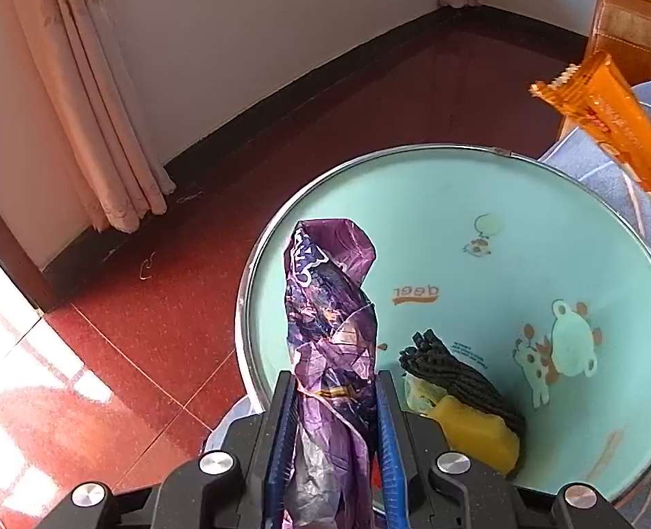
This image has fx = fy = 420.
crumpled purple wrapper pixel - (329, 309)
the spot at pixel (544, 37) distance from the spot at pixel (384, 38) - 1177 millimetres
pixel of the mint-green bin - (469, 214)
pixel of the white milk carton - no white milk carton in view
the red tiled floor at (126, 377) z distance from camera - 807 millimetres
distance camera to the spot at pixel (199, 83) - 1071 millimetres
